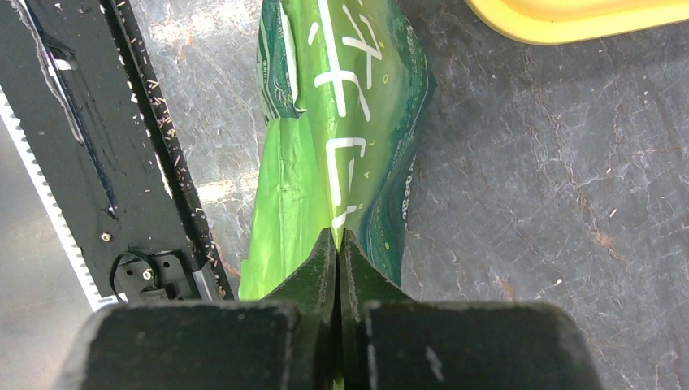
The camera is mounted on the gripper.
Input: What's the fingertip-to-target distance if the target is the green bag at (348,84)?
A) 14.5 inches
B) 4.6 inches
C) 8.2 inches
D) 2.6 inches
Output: D
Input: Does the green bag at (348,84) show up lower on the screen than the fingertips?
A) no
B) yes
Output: A
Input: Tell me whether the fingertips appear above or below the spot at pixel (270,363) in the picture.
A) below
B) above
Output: B
